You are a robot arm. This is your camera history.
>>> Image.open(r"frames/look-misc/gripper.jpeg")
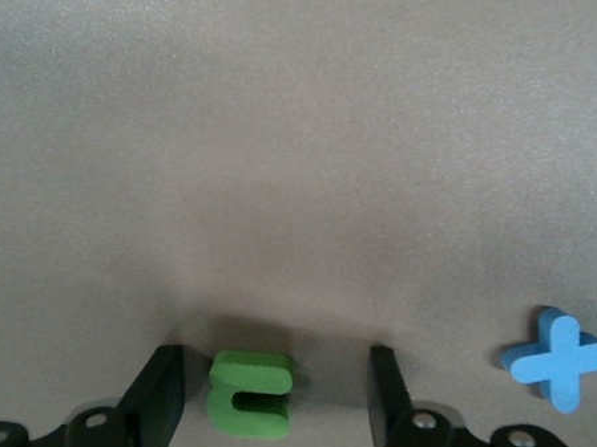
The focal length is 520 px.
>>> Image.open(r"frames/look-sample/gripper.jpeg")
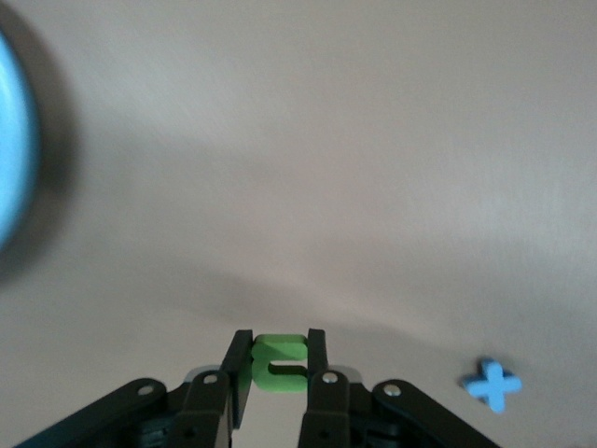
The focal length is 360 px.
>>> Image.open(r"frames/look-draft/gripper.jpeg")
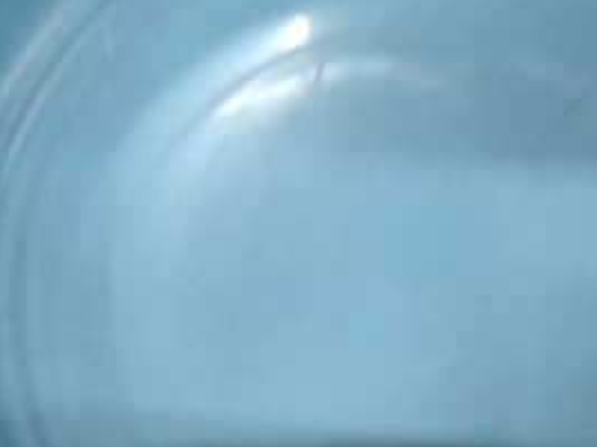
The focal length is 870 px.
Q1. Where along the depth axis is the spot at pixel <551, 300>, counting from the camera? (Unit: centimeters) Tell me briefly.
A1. Depth: 15.1 centimetres.

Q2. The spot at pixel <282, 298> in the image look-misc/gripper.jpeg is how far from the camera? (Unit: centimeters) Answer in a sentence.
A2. The spot at pixel <282, 298> in the image look-misc/gripper.jpeg sits about 15.1 centimetres away.

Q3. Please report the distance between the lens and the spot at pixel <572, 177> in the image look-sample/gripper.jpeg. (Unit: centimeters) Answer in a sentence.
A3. The camera is 19.6 centimetres from the spot at pixel <572, 177> in the image look-sample/gripper.jpeg.

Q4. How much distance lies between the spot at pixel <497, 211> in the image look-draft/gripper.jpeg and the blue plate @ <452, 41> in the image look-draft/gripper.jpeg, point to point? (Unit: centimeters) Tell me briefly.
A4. roughly 3.0 centimetres

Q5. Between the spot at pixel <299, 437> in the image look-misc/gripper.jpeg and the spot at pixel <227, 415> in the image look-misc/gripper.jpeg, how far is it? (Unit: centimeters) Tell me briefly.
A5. Around 2.5 centimetres.

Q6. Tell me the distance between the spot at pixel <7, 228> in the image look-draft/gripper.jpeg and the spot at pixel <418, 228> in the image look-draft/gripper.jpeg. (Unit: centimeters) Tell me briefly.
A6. approx 7.5 centimetres

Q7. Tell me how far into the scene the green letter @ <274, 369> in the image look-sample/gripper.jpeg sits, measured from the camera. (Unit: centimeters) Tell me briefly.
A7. About 15.4 centimetres from the camera.

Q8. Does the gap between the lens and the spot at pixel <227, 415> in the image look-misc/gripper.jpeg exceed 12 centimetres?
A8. Yes

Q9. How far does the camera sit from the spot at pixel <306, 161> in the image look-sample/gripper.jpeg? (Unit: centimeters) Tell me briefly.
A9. Maybe 20.6 centimetres.

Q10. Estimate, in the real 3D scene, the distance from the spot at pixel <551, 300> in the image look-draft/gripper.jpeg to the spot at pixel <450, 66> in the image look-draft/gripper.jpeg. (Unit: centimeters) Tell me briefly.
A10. Roughly 4.5 centimetres in a straight line.

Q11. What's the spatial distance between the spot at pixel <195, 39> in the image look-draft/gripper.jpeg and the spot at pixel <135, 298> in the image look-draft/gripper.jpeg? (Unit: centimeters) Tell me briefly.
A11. Straight line: 5.0 centimetres.

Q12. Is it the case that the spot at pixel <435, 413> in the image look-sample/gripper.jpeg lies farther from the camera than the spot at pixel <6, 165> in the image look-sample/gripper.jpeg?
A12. No

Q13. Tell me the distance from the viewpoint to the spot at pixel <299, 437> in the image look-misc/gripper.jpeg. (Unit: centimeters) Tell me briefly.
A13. Estimated at 16.1 centimetres.

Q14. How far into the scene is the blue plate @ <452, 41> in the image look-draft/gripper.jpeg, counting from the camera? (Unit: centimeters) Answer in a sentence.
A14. It's roughly 14.3 centimetres from the lens.

